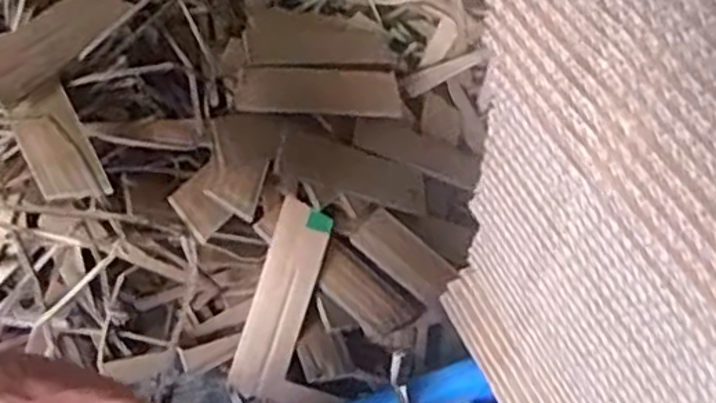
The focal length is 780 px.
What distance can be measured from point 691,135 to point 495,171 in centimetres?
13.8

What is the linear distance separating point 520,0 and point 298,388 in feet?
1.196

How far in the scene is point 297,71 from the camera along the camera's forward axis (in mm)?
619

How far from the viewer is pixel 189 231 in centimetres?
53.8

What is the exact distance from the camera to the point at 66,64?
526 mm

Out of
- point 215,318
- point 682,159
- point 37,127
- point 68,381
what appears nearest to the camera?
point 682,159

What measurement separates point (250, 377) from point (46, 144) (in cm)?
19.9

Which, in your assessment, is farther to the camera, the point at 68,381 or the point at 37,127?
the point at 37,127

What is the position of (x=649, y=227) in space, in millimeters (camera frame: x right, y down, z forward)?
(81, 7, 218)

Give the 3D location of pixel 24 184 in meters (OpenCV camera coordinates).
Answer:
(-0.212, -0.010, 0.505)

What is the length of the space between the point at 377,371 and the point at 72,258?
22.9 cm

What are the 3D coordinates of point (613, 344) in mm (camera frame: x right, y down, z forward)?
(94, 52, 282)

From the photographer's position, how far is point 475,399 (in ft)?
1.413

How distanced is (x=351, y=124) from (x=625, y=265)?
383 mm

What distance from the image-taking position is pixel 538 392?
0.373 m

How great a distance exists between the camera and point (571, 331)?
31.0cm

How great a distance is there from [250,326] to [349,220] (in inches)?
4.24

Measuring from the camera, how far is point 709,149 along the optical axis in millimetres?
190

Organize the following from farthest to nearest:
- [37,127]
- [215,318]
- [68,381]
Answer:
1. [215,318]
2. [37,127]
3. [68,381]

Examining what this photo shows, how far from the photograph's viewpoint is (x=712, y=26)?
172 mm

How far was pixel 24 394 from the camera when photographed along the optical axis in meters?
0.257

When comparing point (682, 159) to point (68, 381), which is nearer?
point (682, 159)

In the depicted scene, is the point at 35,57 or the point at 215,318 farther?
the point at 215,318
